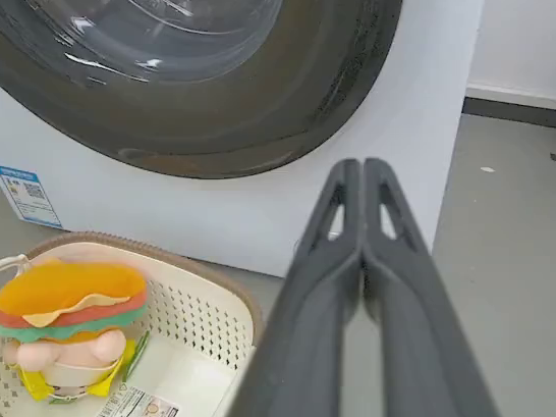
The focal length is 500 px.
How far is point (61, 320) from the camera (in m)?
0.50
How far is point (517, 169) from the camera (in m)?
0.93
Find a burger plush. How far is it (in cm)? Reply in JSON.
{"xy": [66, 306], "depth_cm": 50.1}
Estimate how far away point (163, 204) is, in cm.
64.4
